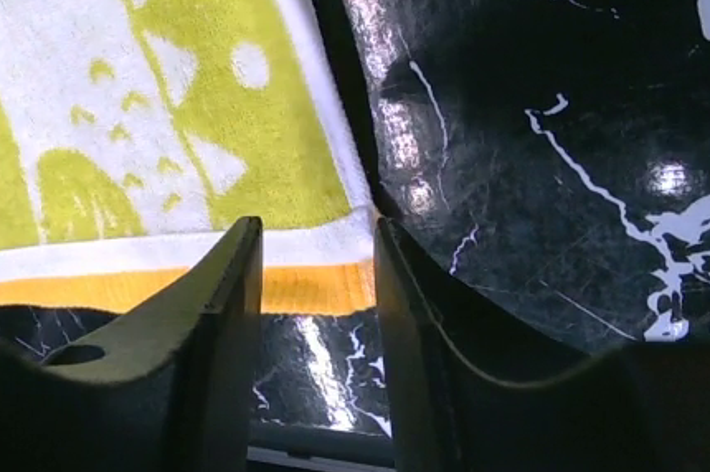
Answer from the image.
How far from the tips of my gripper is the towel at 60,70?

around 11.4cm

